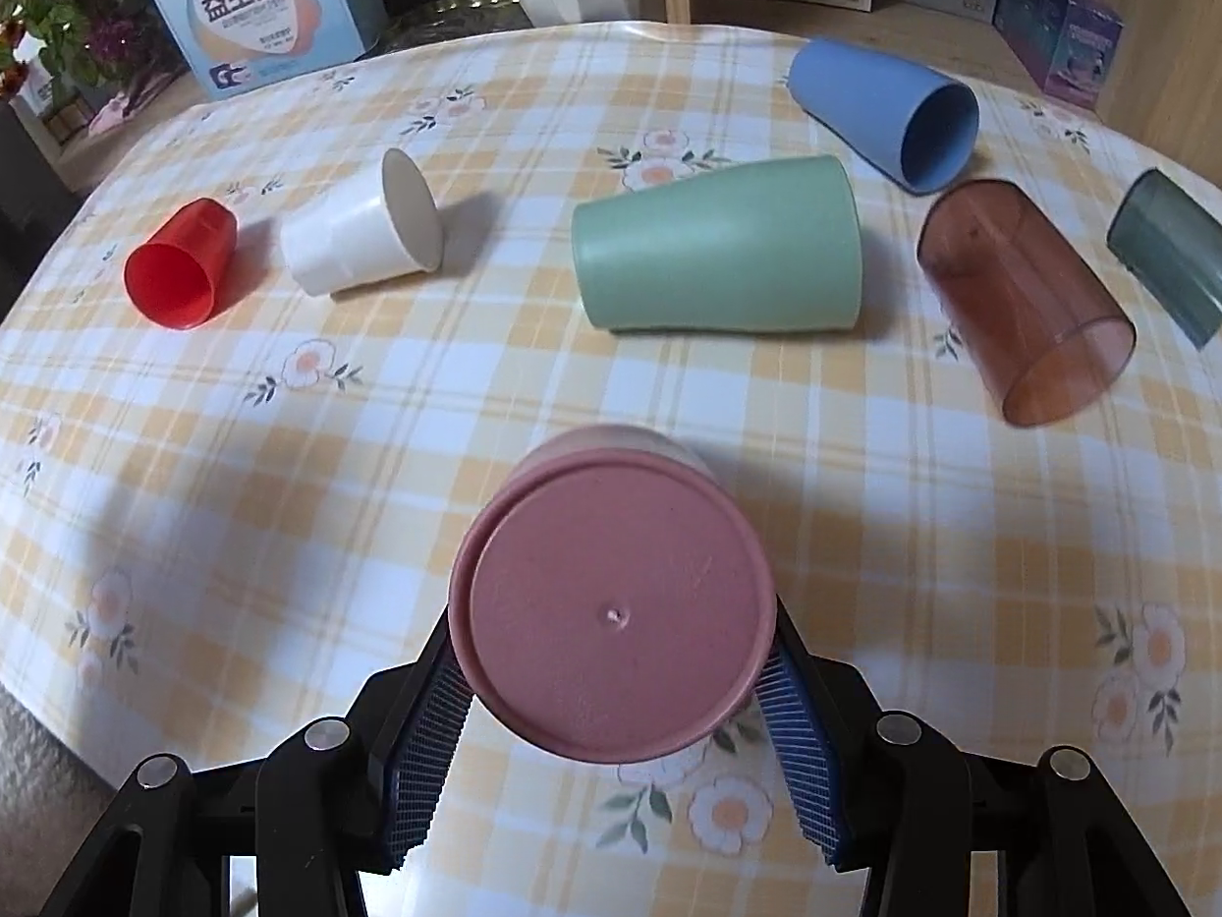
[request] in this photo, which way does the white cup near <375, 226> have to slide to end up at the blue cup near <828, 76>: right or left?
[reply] right
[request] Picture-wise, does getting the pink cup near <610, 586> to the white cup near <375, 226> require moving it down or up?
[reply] up
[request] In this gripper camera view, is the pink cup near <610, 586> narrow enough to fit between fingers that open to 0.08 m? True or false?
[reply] true
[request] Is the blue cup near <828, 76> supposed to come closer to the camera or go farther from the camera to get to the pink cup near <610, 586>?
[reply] closer
